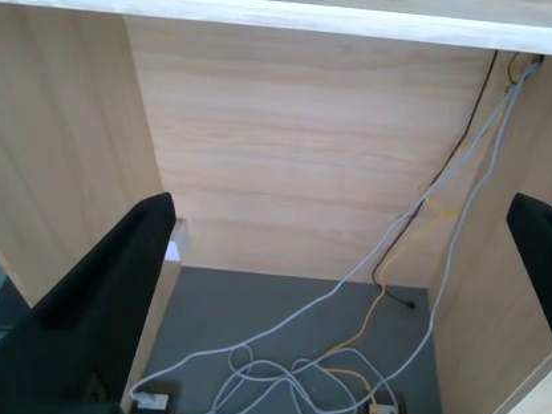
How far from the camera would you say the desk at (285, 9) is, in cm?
approx. 29.7 cm
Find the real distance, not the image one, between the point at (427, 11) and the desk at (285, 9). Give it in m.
approx. 0.094 m
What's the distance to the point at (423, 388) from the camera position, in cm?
approx. 109.6 cm
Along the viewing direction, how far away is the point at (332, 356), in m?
approx. 1.152 m
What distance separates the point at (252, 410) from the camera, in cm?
approx. 107.3 cm
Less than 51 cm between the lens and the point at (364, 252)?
no
